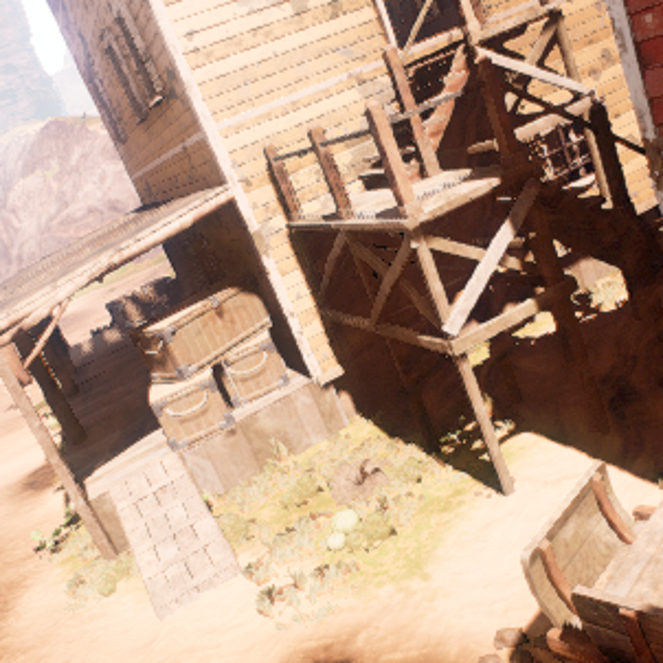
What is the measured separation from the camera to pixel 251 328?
1131 centimetres

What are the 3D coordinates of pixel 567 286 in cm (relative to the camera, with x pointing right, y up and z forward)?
(262, 50, 771)

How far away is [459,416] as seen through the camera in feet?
32.8

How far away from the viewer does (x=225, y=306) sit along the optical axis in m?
11.0

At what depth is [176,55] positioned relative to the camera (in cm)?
964

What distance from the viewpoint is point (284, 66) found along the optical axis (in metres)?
10.2

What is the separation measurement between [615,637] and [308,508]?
5.82 metres

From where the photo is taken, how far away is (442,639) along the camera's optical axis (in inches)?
249

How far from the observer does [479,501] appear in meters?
8.05

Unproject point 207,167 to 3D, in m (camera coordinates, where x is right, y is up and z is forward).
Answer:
(-1.90, 2.53, 10.90)

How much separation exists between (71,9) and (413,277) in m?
10.1

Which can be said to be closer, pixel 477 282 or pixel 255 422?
pixel 477 282

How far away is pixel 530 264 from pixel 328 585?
4111 millimetres

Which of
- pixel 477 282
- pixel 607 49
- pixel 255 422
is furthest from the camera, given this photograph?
pixel 607 49

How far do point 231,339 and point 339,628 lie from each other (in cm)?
521

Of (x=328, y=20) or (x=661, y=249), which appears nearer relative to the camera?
(x=661, y=249)

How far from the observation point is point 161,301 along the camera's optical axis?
803 inches

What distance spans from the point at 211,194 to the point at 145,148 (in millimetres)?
5712

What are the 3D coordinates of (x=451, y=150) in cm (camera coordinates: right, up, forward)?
(180, 272, 1047)

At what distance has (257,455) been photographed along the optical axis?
10.9m

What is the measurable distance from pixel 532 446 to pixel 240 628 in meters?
4.05

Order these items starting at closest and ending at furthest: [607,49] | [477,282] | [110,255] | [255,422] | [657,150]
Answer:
[657,150], [477,282], [110,255], [255,422], [607,49]

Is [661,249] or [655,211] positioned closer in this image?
[661,249]
